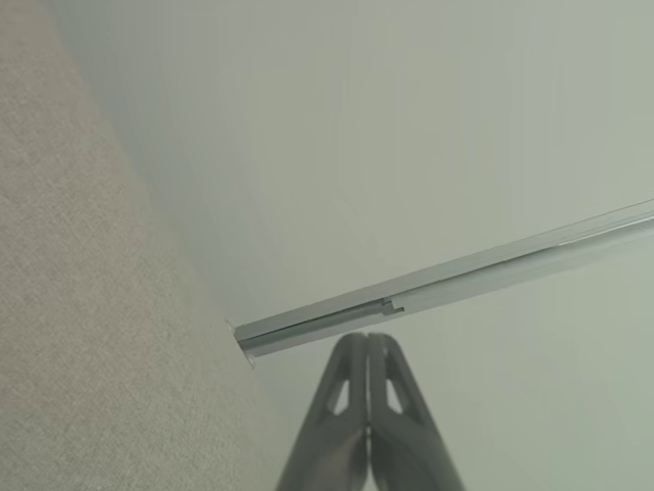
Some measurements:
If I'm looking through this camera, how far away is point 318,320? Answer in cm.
77.9 cm
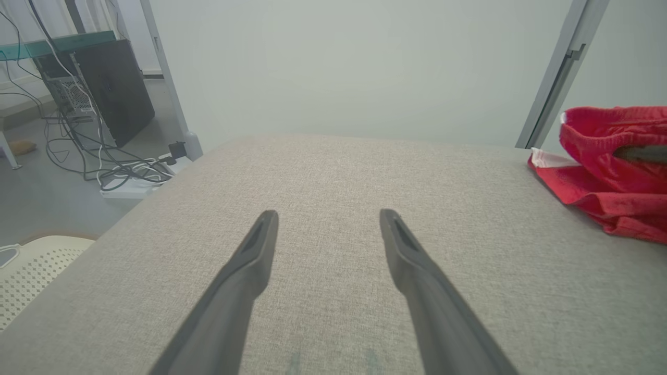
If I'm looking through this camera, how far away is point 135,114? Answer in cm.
145.4 cm
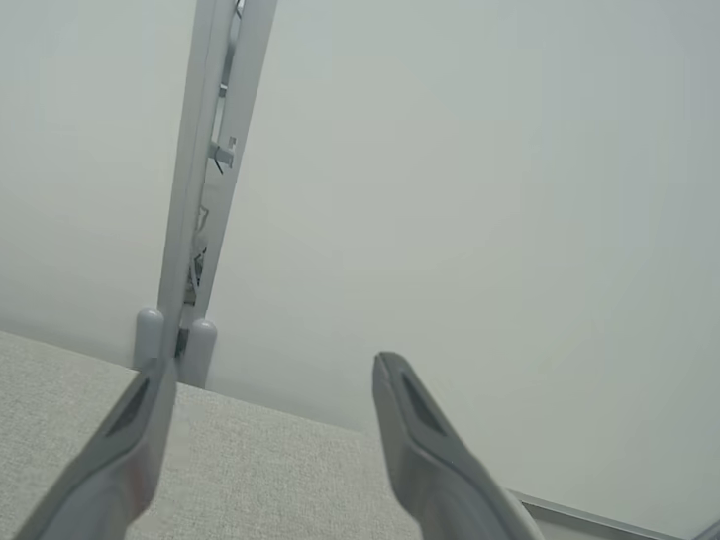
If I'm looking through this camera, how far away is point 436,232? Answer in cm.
61.0 cm
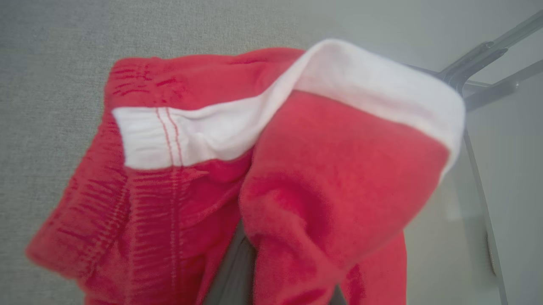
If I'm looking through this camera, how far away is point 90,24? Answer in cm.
16.1 cm
